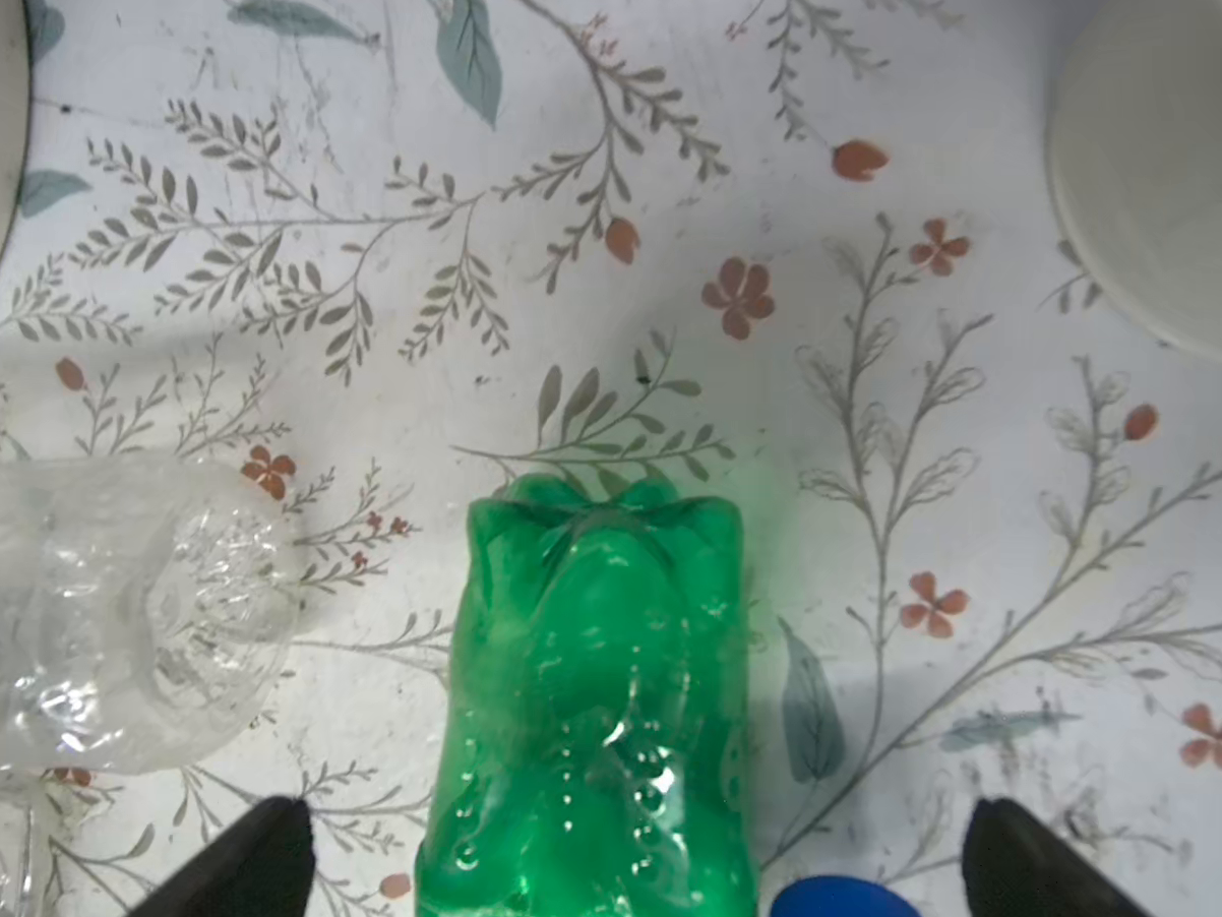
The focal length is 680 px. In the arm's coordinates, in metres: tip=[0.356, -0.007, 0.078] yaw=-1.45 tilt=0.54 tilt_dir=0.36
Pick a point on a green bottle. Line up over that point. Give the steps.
Green bottle: pixel (584, 860)
Where the gripper would land: (648, 772)
Gap right in the picture: about -0.011 m
Gap up in the picture: about -0.014 m
Picture right, in the arm's axes = (cos(yaw), sin(yaw)) = (cos(-1.45), sin(-1.45)) = (0.121, -0.993)
Picture up, in the arm's axes = (-sin(yaw), cos(yaw)) = (0.993, 0.121)
Move = gap right * picture right + gap up * picture up = -0.011 * (0.121, -0.993) + (-0.014) * (0.993, 0.121) = (-0.015, 0.009) m
New position = tip + move = (0.356, -0.007) + (-0.015, 0.009) = (0.341, 0.002) m
Distance to move = sqrt((-0.015)^2 + 0.009^2) = 0.017 m
Lined up before moving (within 0.02 m)? 0.017 < 0.02, so yes
